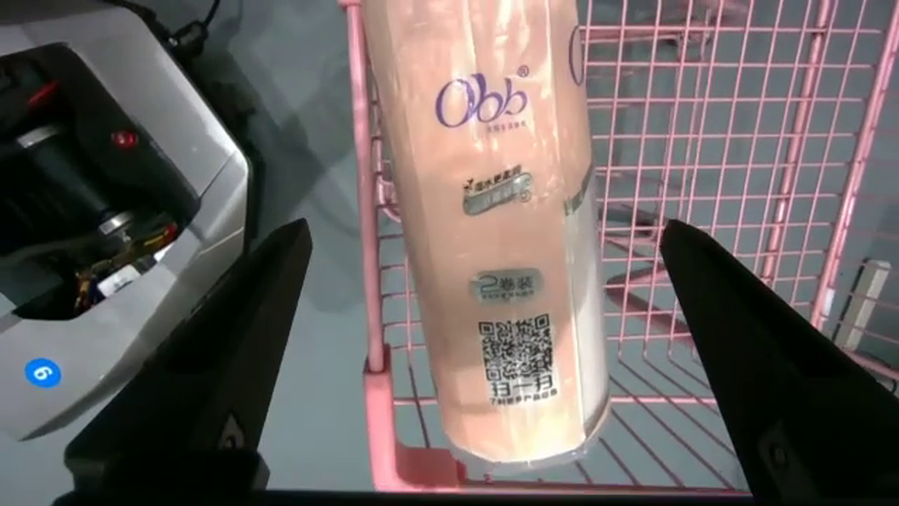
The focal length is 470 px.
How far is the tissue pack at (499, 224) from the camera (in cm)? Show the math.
Actual size ~ 7.0 cm
Opposite edges: (405, 236), (593, 214)
Size in pixels = sqrt((593 - 405)**2 + (236 - 214)**2) = 189 px
Depth = focal length * actual size / size in pixels = 470 * 7.0 / 189 = 17.4 cm
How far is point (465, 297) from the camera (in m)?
0.17
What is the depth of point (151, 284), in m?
0.64
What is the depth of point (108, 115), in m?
0.58
